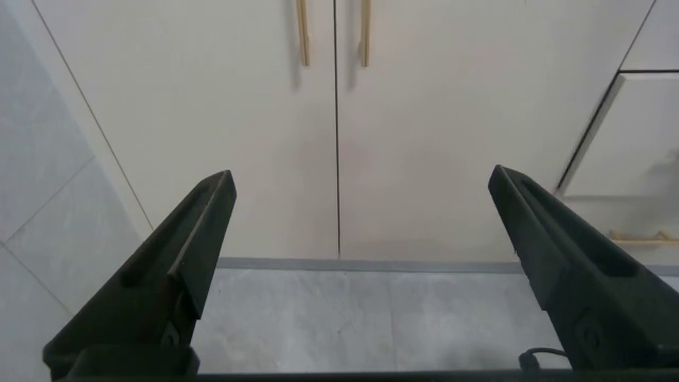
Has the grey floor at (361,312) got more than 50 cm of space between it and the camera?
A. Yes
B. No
A.
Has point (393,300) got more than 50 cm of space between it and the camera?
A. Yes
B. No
A.
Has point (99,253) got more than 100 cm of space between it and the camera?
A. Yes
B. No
B.
